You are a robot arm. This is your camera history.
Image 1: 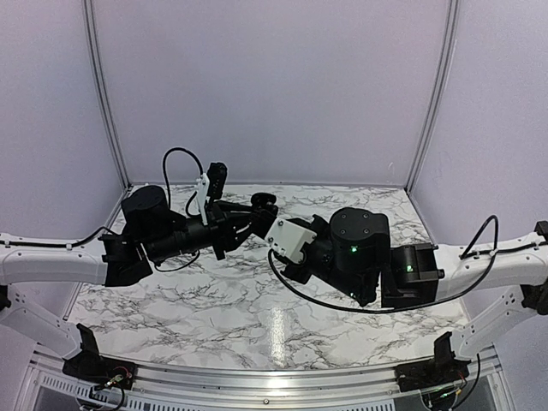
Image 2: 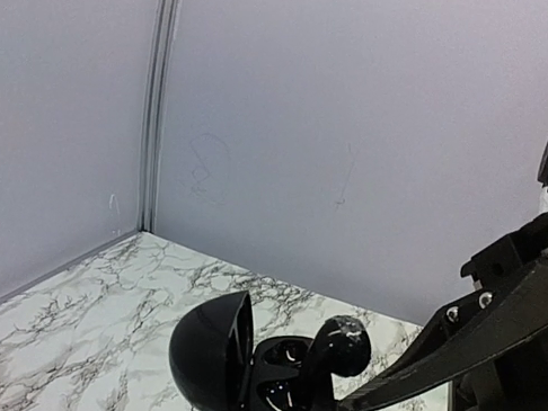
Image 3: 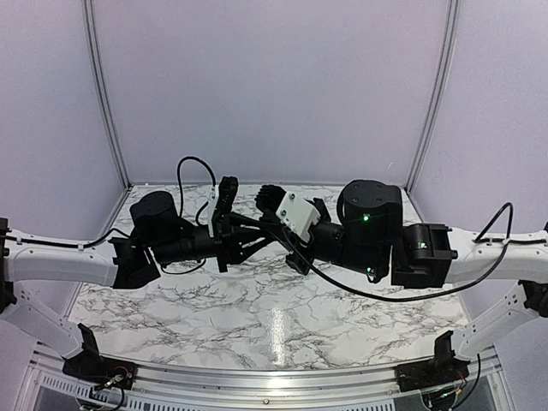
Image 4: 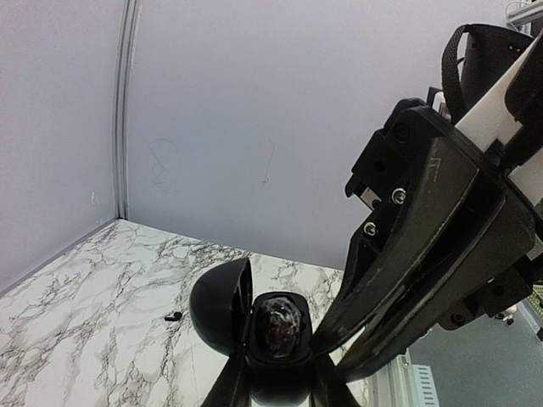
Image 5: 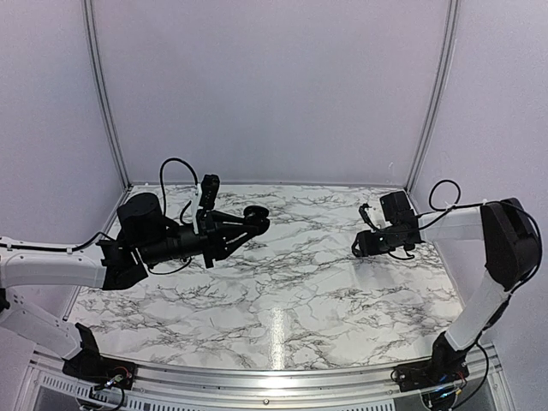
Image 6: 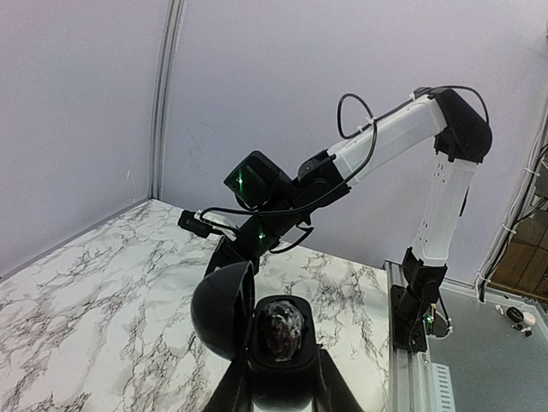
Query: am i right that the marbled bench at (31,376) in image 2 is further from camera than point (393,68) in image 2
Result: no
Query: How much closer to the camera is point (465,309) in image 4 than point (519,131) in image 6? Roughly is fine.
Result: 41 centimetres
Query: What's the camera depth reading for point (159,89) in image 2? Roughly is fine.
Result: ~80 centimetres
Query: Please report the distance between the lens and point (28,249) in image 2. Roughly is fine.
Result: ~60 centimetres
